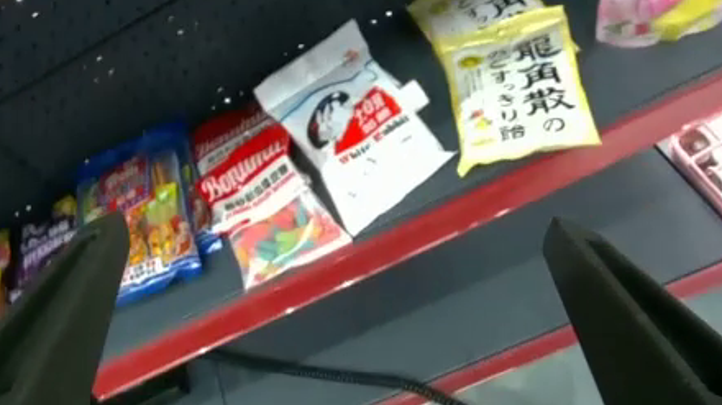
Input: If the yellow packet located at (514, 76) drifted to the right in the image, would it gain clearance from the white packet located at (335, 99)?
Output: Yes
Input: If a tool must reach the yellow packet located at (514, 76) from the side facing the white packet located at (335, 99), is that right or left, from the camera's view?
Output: Left
